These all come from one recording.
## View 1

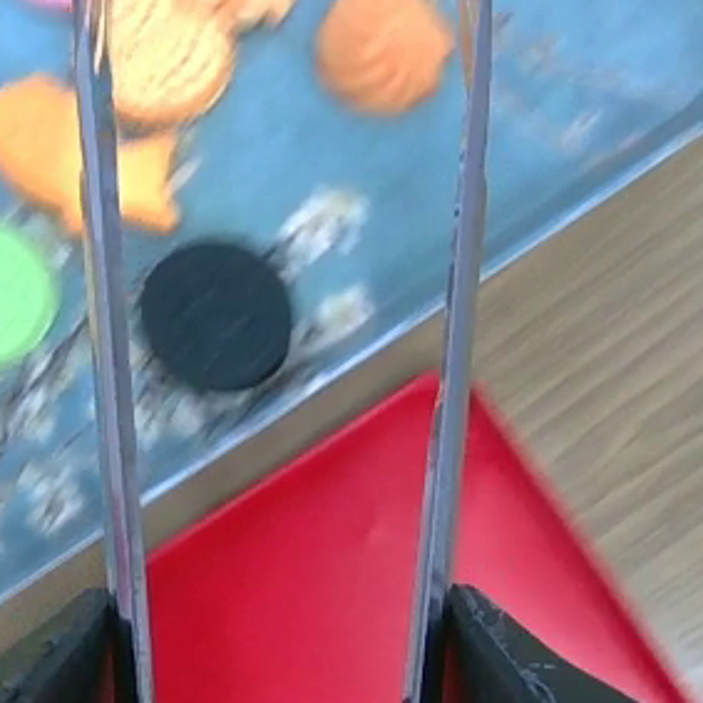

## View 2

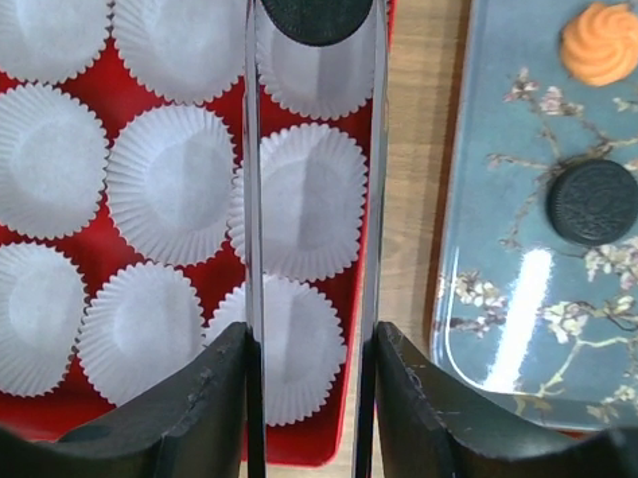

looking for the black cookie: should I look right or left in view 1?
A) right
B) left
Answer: B
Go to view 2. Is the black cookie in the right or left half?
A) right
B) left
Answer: A
